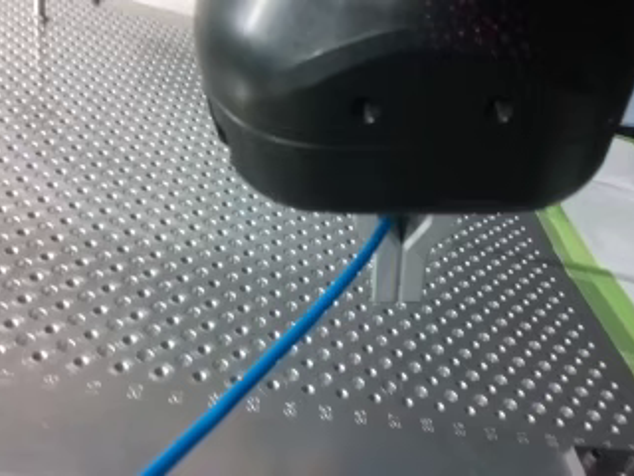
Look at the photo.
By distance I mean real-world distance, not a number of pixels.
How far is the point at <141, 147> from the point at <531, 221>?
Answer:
~0.374 meters.
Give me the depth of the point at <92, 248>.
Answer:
~0.395 meters.
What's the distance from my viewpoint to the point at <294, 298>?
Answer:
~0.402 meters.
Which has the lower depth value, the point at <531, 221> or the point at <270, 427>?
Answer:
The point at <270, 427>.
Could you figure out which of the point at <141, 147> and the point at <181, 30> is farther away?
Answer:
The point at <181, 30>.
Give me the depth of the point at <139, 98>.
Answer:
~0.595 meters.
